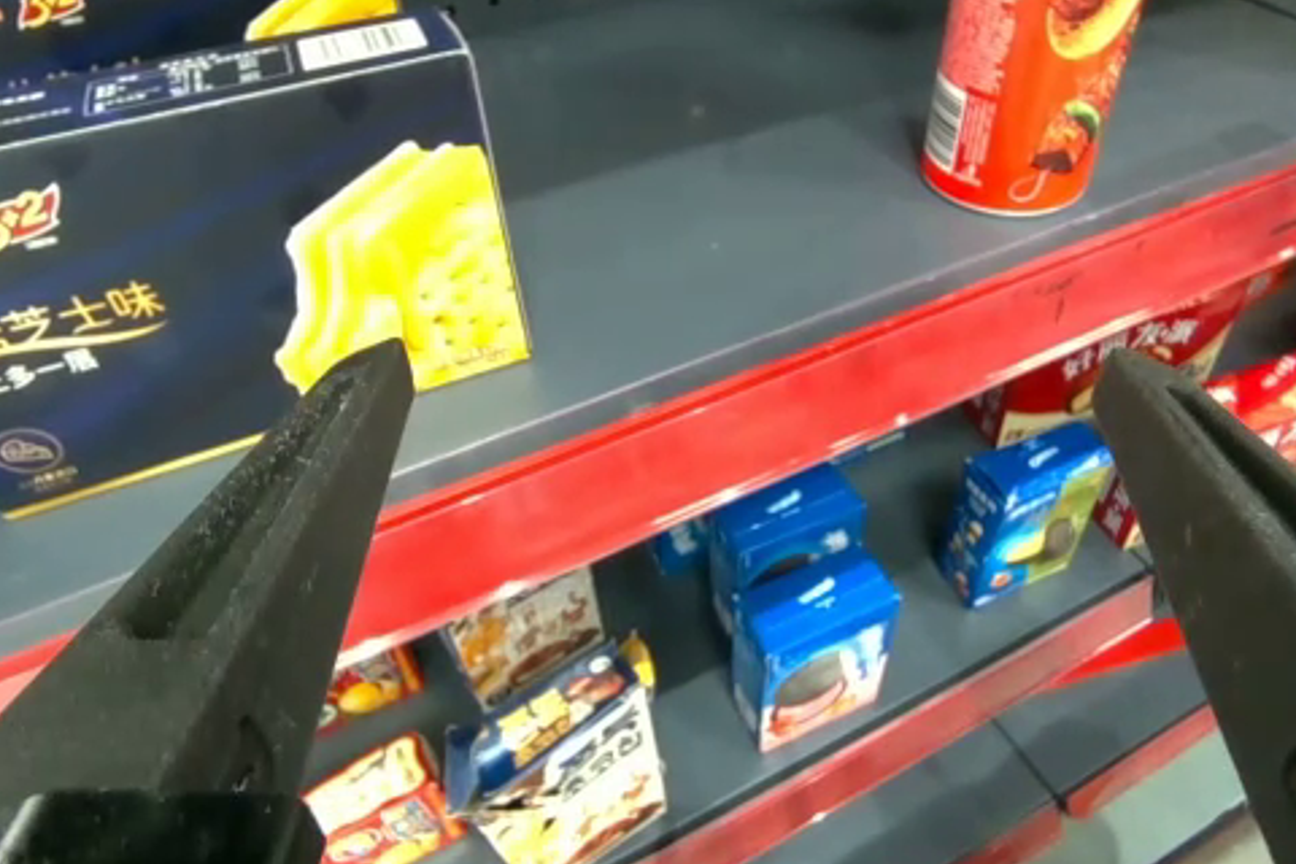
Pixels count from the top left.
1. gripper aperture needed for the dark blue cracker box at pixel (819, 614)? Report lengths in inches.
About 4.5 in.
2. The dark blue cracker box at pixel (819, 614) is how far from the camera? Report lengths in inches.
About 20.6 in.
